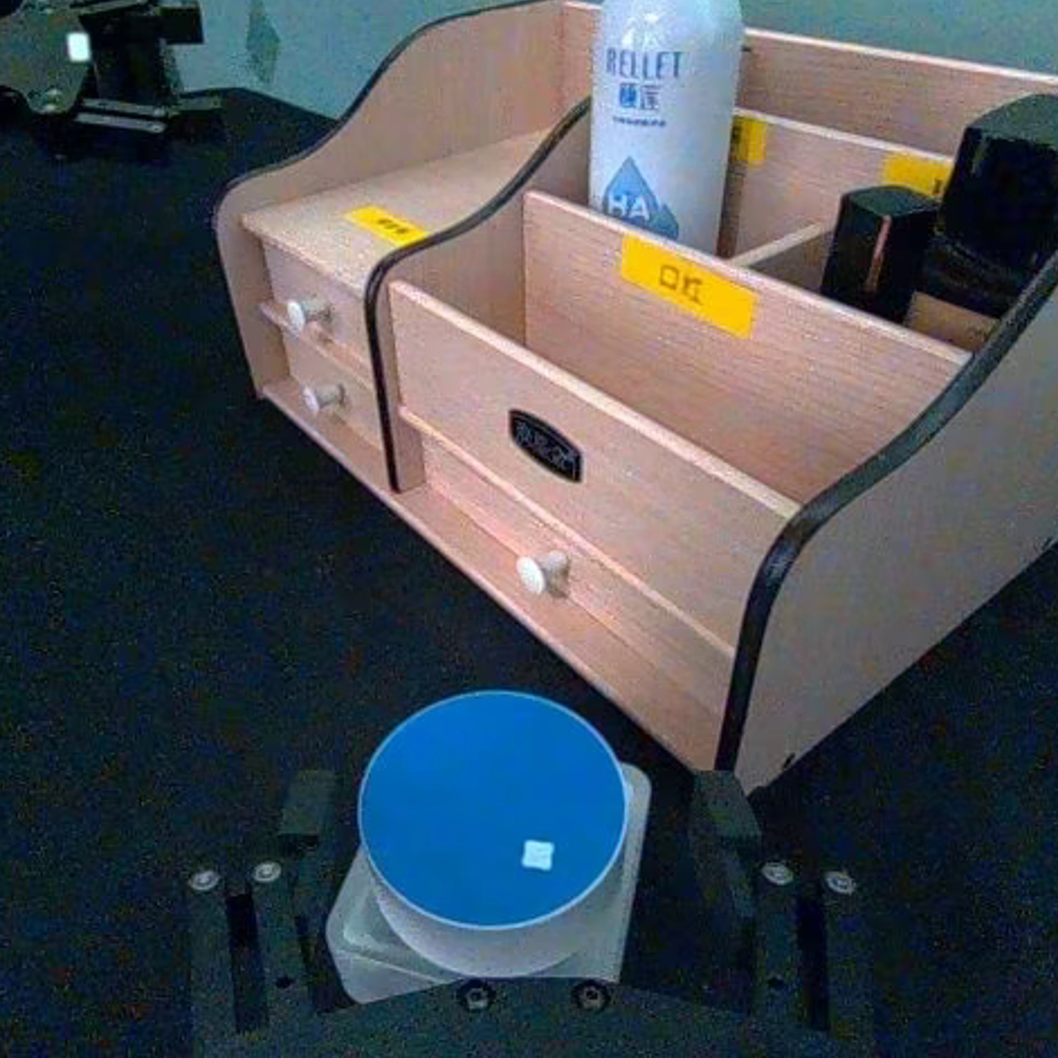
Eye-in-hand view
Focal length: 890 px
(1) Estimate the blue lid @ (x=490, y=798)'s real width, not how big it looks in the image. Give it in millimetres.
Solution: About 51 mm, judging by the image.
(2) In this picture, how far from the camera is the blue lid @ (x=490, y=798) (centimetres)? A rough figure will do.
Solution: 17 cm, roughly.
